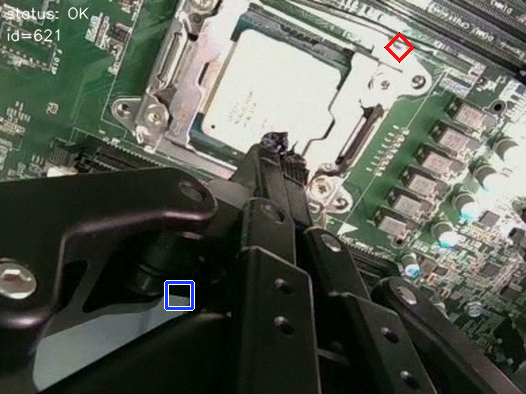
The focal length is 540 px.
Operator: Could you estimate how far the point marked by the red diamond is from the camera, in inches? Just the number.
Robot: 7.4
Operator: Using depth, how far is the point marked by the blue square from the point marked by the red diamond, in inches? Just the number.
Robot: 4.9
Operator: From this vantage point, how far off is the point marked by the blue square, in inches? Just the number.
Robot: 4.3
